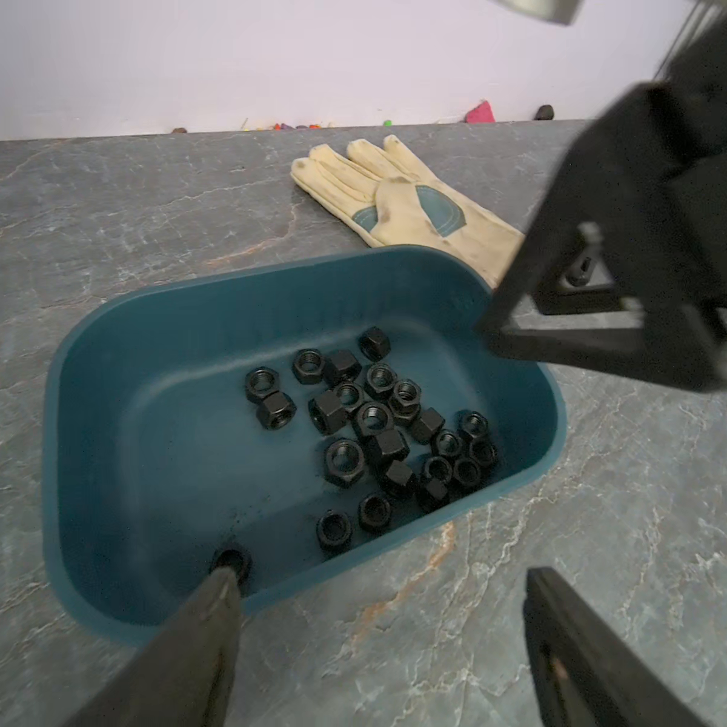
**Where does the neighbour nut at (x=341, y=367) sit laterally compared with the fingertips, in m? Roughly is fine.**
left by 0.02 m

**In the gripper frame, what's the up/down move from the current aim to the glove at (x=378, y=188), in m? Roughly is fine.**
up by 0.05 m

**How far forward along the approach axis does the glove at (x=378, y=188) sit relative to the gripper's fingertips, in m? Roughly is fine.**
0.36 m

**Find: distance between gripper tips and the black nut at (x=374, y=341). [m] Roughly is fine.**
0.20 m

